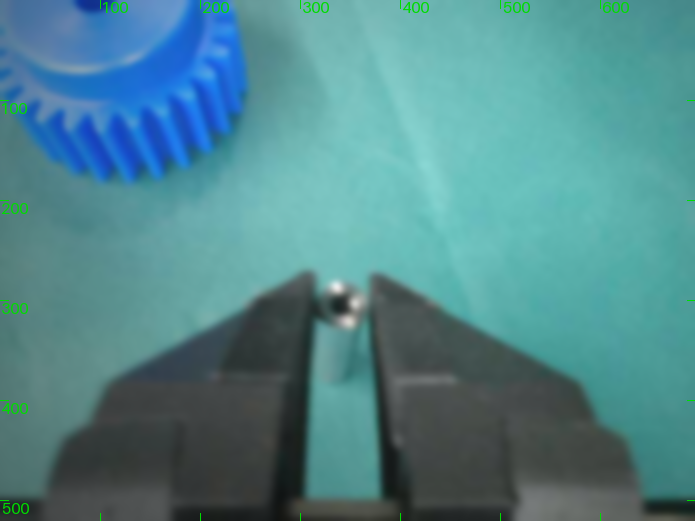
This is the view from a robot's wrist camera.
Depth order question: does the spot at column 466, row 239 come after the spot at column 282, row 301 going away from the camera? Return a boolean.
True
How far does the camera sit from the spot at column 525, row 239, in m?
0.225 m.
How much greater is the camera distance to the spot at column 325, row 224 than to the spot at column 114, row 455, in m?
0.149 m.
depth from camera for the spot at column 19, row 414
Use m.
0.203 m.
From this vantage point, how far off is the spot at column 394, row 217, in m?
0.229 m.
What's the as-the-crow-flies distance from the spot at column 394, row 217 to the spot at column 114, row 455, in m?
0.160 m.
